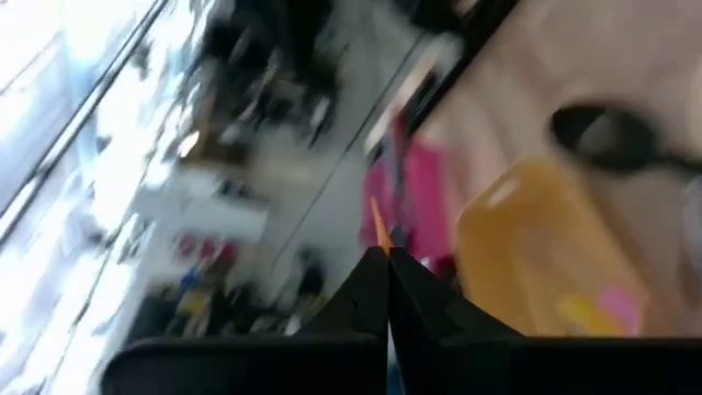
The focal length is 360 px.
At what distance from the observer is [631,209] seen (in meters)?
0.33

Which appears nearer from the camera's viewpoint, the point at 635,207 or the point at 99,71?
the point at 635,207

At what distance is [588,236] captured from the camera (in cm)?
35.9

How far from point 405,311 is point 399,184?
22.56 inches

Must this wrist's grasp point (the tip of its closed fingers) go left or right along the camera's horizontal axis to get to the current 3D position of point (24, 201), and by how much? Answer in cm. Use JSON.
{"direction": "left", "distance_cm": 224.4}

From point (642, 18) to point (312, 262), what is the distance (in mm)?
3320

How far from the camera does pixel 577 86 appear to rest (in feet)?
1.37

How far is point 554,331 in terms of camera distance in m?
0.36

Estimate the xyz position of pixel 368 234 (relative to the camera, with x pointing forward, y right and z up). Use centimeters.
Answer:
(73.1, 2.8, -6.8)

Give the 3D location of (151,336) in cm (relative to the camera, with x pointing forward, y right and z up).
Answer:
(275.2, -158.1, -105.8)

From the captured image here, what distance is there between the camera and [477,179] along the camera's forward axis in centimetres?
54.0

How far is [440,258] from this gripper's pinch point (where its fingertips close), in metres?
0.36

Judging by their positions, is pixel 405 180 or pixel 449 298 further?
pixel 405 180

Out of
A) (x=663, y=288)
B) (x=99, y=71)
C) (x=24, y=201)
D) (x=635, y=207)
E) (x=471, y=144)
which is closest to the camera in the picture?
(x=663, y=288)

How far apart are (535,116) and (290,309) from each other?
3.38 metres

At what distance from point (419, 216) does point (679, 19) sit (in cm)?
35.7

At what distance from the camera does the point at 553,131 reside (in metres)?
0.39

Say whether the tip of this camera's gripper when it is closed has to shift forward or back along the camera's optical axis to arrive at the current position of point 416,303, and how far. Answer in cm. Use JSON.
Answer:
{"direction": "back", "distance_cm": 3.9}

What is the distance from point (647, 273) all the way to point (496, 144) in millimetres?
264

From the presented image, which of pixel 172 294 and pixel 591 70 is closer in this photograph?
pixel 591 70

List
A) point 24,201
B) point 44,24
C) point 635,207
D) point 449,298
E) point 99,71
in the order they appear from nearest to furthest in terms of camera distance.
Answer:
point 449,298 → point 635,207 → point 24,201 → point 44,24 → point 99,71

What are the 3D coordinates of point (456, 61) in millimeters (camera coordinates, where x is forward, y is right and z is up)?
(637, 185, 250)

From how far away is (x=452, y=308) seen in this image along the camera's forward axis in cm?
6.8

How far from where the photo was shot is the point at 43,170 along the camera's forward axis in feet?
8.61

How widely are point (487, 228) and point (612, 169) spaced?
0.14 metres

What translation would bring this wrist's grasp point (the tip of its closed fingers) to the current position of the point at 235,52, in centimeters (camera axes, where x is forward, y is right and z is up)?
(22.9, -12.4, 16.2)

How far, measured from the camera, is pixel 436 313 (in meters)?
0.07
